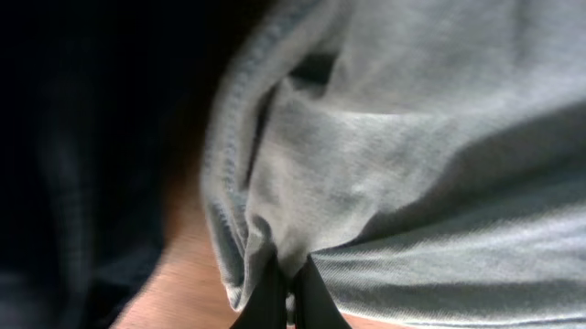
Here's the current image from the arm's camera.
In the comparison between the spot at pixel (399, 148) and the spot at pixel (475, 303), the closer to the camera is the spot at pixel (399, 148).
Along the camera's viewing axis, the spot at pixel (469, 111) is 7.8cm out.
Measured in 3D, the distance from the spot at pixel (469, 111) to the spot at pixel (293, 290) is 6.7cm.
